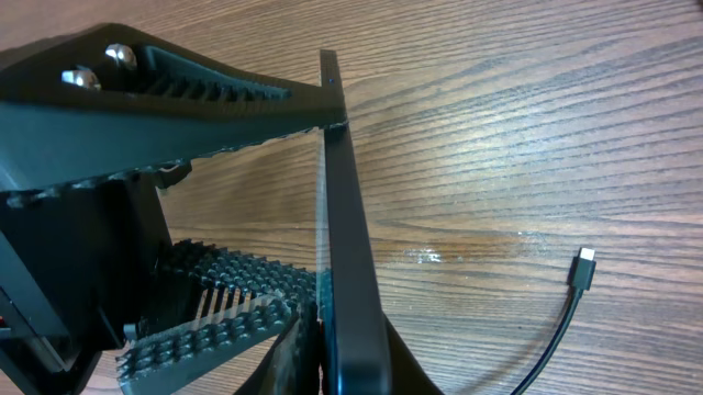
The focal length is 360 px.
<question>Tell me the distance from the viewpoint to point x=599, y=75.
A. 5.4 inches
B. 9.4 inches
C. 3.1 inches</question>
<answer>B. 9.4 inches</answer>
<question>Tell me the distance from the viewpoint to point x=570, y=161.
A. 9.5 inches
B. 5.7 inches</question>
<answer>A. 9.5 inches</answer>
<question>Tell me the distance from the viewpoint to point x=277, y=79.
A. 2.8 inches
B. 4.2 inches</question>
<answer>B. 4.2 inches</answer>
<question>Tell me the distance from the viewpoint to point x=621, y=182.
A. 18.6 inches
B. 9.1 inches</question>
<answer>B. 9.1 inches</answer>
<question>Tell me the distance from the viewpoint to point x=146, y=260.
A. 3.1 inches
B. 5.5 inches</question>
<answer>B. 5.5 inches</answer>
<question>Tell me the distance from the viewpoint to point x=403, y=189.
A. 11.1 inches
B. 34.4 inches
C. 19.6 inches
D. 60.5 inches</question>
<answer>A. 11.1 inches</answer>
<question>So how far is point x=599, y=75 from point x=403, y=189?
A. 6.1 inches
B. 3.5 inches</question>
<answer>A. 6.1 inches</answer>
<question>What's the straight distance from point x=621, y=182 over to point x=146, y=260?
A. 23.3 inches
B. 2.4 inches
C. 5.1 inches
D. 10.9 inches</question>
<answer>D. 10.9 inches</answer>
